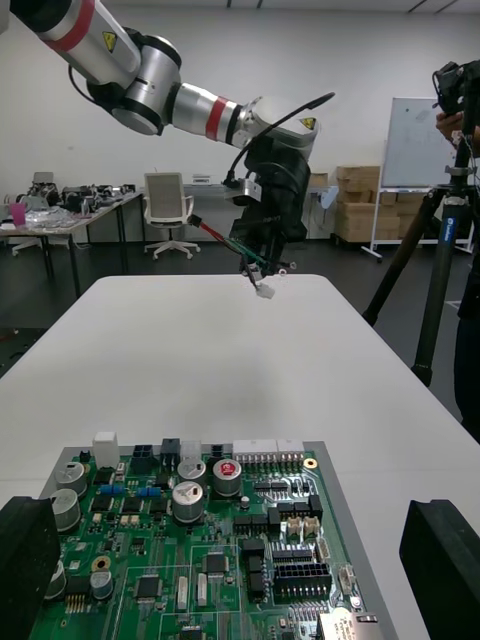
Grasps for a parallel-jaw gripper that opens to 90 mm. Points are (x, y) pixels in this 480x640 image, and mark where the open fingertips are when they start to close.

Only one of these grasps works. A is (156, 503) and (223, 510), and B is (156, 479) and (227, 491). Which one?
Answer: A

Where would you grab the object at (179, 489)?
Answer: [[191, 547], [195, 454]]

